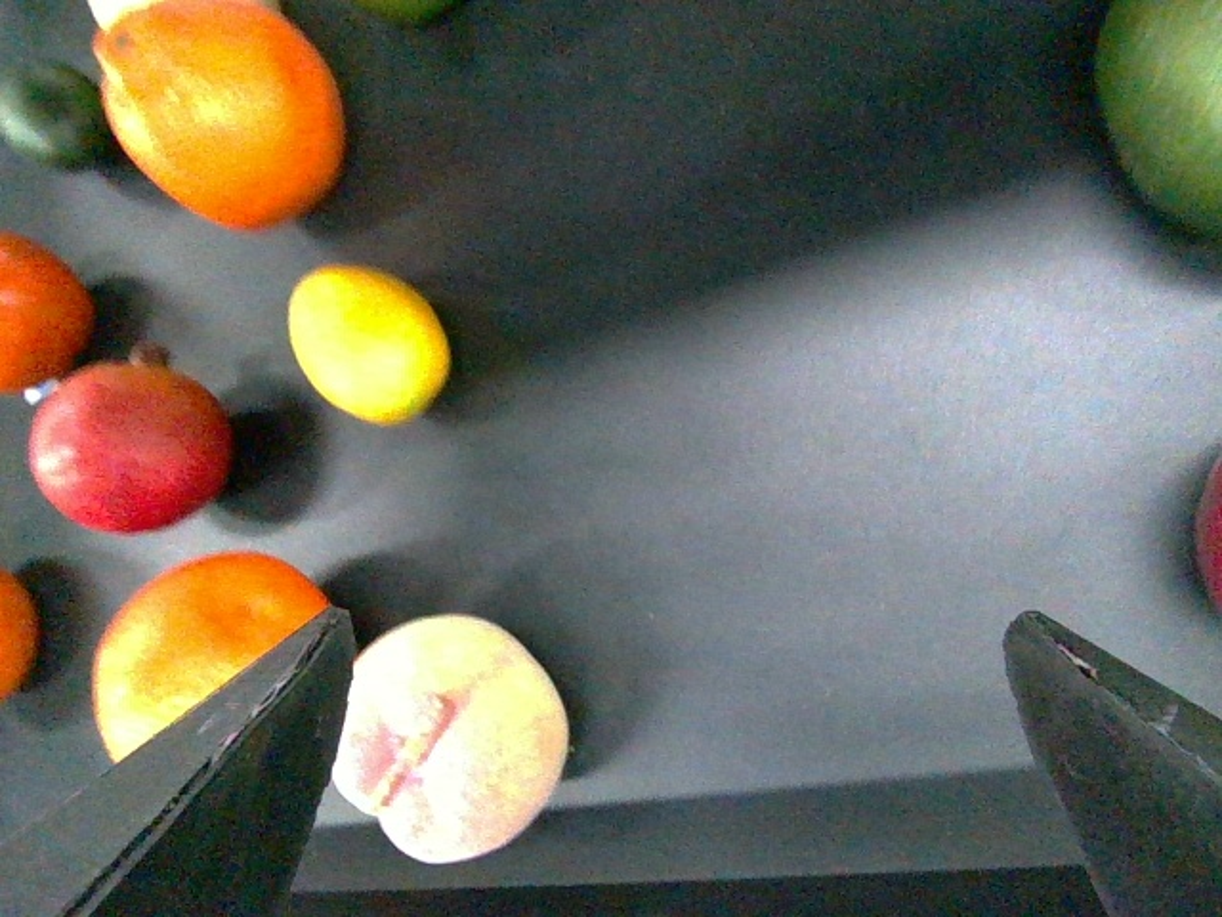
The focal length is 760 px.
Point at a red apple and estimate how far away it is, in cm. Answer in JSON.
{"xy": [126, 446], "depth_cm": 32.6}
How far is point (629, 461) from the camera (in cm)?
29.7
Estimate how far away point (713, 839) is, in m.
0.269
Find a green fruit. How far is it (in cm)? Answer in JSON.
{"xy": [1165, 86], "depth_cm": 19.4}
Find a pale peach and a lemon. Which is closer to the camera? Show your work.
Pale peach: at (453, 734), depth ≈ 24.4 cm
Lemon: at (367, 342), depth ≈ 29.7 cm
Comparison: 24.4 < 29.7
Closer: pale peach
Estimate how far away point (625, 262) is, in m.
0.307
